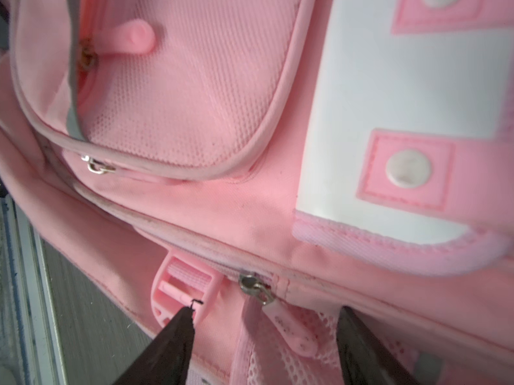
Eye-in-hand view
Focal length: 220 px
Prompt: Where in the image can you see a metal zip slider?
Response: 250,284

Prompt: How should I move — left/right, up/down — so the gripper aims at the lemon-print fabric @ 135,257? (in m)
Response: Lemon-print fabric not visible.

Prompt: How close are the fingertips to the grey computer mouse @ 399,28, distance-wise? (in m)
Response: Grey computer mouse not found.

